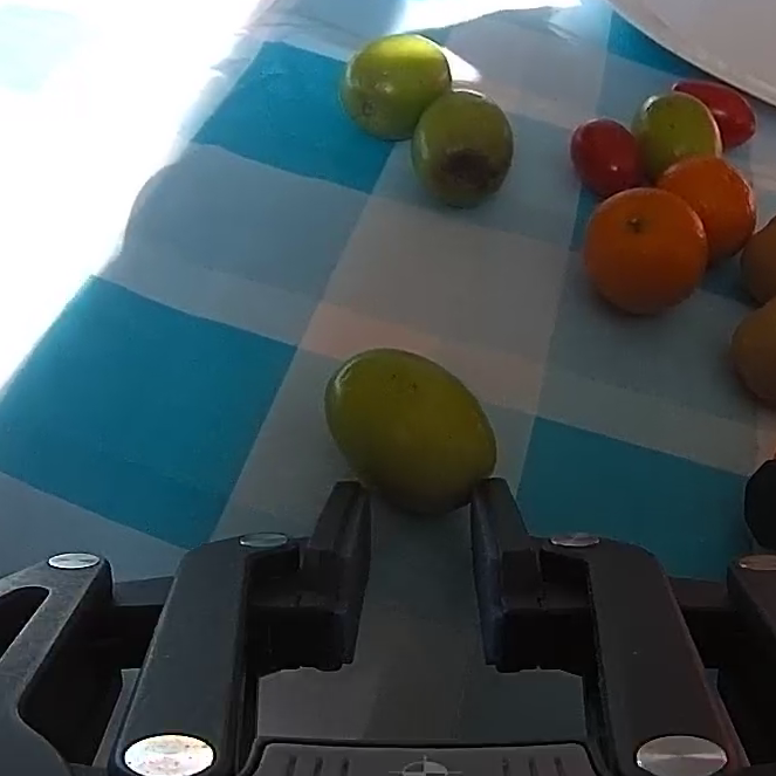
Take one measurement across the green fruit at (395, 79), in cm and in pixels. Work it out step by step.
True size ~ 3.3 cm
Opposite edges: (357, 123), (430, 40)
Size in the image = sqrt((430 - 357)**2 + (123 - 40)**2) = 111 px
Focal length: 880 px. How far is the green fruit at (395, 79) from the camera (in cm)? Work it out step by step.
Distance = focal length * true size / size in the image = 880 * 3.3 / 111 = 26.2 cm
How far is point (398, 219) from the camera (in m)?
0.24
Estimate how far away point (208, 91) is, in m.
0.26
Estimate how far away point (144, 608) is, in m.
0.09
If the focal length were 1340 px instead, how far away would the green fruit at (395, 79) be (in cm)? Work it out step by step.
Distance = focal length * true size / size in the image = 1340 * 3.3 / 111 = 39.8 cm
